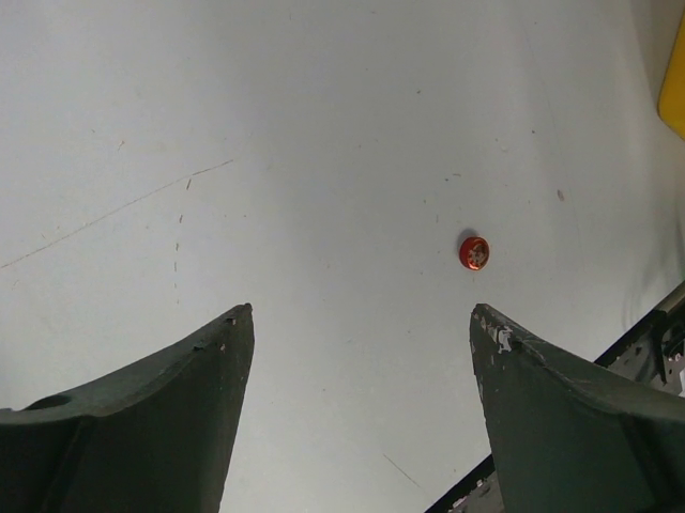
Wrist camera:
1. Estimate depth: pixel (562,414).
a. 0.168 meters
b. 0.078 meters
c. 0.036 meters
b. 0.078 meters
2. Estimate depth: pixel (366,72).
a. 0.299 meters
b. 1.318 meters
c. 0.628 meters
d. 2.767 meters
a. 0.299 meters
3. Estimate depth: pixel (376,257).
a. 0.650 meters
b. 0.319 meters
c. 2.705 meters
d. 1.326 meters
b. 0.319 meters
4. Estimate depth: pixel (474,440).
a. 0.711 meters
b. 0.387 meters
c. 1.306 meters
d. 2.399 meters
b. 0.387 meters
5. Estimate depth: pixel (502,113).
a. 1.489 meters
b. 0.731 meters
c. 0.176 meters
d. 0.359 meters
d. 0.359 meters
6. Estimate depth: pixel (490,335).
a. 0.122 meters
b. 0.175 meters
a. 0.122 meters
